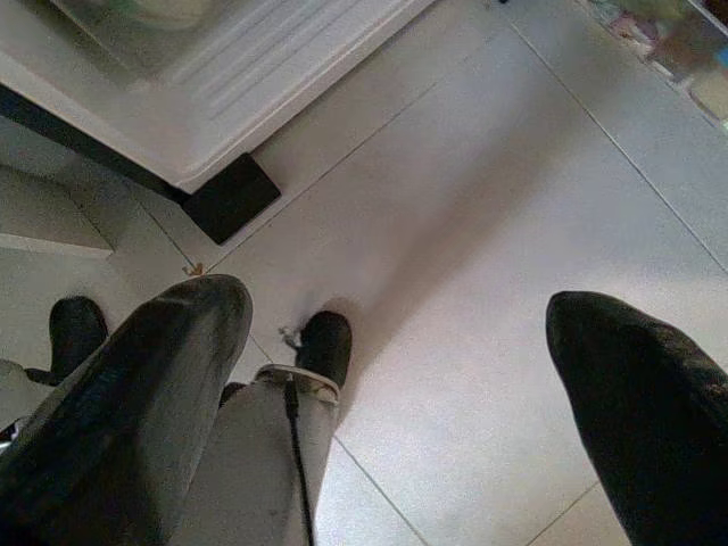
**Question:** Tell me how far into the scene the spot at (x=445, y=280) sits, measured from the camera. [centimetres]
**Answer:** Approx. 64.6 centimetres.

**Question:** What is the depth value of the spot at (x=695, y=149) (centimetres)?
**Answer:** Approx. 63.6 centimetres.

**Question:** I'd like the distance from the camera to the spot at (x=397, y=279). [centimetres]
**Answer:** Approx. 64.7 centimetres.

**Question:** How far is the spot at (x=303, y=65) from me, looking through this camera (centimetres)?
**Answer:** Approx. 55.1 centimetres.

**Question:** Which of the spot at (x=373, y=236) and the spot at (x=636, y=385) is the camera farther from?
**Answer:** The spot at (x=373, y=236).

